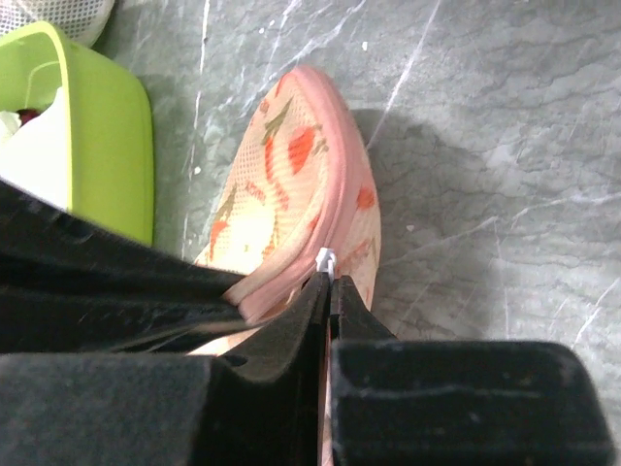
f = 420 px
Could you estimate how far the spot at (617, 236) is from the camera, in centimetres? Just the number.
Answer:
16.0
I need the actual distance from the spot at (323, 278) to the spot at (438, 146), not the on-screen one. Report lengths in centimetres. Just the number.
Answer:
11.6
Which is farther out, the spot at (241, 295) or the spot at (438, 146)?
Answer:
spot at (438, 146)
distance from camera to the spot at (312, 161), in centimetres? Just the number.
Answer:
16.0
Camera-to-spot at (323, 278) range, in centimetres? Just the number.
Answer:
13.3
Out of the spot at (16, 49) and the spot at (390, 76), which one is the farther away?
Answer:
spot at (16, 49)
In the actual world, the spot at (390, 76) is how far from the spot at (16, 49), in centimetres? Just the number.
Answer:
38.5
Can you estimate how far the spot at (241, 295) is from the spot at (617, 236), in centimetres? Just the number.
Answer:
15.1
